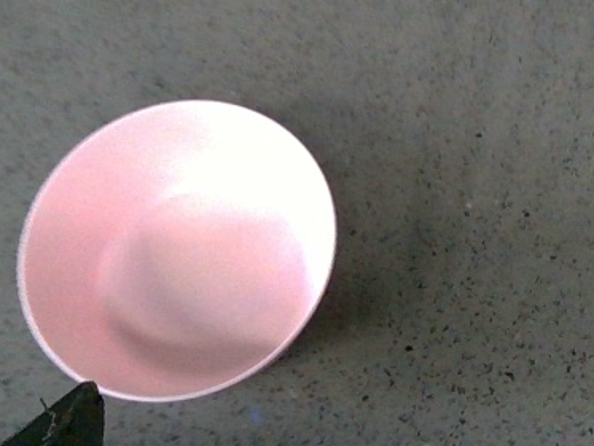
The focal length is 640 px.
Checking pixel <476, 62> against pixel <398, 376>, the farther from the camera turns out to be pixel <476, 62>.
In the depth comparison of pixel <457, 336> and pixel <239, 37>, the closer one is pixel <457, 336>.
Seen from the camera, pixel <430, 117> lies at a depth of 29 cm.
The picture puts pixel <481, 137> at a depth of 29 cm.
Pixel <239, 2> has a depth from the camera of 34 cm.
